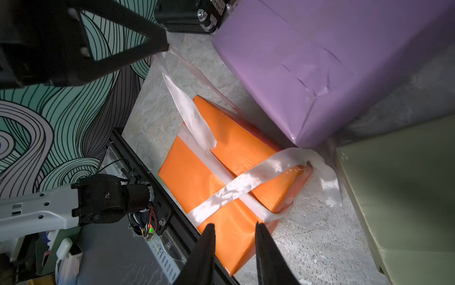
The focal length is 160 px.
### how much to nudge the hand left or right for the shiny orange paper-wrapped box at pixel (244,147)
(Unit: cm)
right 1.3

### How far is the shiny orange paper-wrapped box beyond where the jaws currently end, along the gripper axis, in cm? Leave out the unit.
10.1

